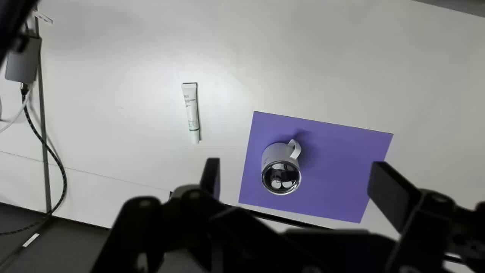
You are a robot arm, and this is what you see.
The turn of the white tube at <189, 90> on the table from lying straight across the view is 88 deg.
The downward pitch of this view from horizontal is 67 deg.
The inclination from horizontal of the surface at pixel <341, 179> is 1 deg.
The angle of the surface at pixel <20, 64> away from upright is 74 deg.
